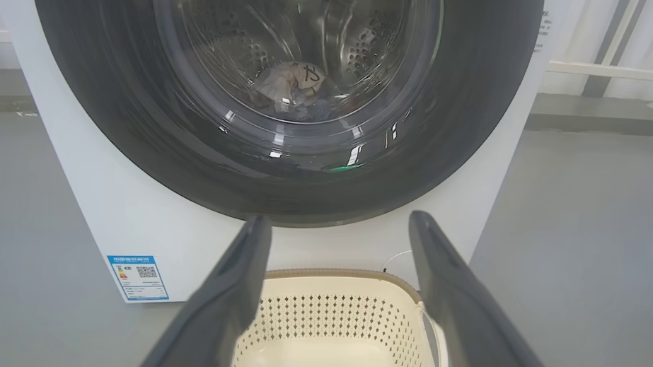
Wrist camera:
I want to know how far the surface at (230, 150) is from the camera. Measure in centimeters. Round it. 41 cm
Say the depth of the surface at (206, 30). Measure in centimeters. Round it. 38 cm
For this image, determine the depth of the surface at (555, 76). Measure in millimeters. 1284 mm
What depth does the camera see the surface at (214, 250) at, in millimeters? 534 mm
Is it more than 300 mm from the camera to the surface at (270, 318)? yes
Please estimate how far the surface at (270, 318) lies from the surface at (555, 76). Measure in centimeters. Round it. 139 cm
